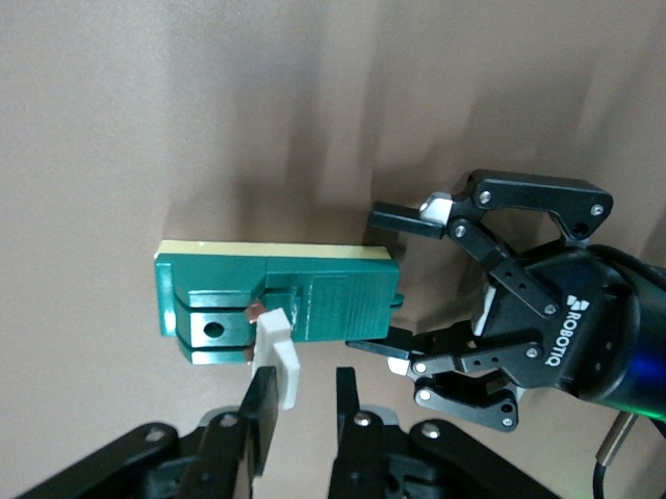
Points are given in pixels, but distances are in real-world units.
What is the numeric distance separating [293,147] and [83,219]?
0.107 m

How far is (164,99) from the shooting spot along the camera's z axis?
17.5cm

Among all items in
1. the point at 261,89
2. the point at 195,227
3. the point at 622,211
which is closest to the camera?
the point at 261,89

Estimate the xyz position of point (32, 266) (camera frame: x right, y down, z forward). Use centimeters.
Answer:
(-15.1, 0.8, 19.9)

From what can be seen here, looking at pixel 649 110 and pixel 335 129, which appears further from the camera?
pixel 649 110

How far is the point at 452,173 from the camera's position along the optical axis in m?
0.211

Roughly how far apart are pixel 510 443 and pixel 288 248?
256 millimetres

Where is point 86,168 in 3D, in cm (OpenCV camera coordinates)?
(-11.4, -3.8, 18.2)

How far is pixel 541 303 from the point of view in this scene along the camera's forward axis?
18.5 cm

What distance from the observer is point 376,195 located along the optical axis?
0.210 m

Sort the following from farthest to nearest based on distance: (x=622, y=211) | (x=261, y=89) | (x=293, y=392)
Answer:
(x=622, y=211) > (x=261, y=89) > (x=293, y=392)

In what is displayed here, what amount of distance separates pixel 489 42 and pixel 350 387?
165mm

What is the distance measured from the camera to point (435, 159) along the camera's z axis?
0.206 meters

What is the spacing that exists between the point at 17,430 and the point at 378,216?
0.253m

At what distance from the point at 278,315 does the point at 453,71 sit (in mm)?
138

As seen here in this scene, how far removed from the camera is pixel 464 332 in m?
0.221

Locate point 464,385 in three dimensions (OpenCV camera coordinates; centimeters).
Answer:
(7.3, 7.6, 22.8)

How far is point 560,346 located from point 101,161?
0.234 m

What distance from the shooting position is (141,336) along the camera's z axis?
0.742 feet

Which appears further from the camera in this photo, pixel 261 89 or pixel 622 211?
pixel 622 211

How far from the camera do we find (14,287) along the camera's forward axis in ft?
0.662

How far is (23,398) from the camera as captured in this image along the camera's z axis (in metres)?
0.233

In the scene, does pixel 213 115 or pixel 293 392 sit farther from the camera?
pixel 213 115
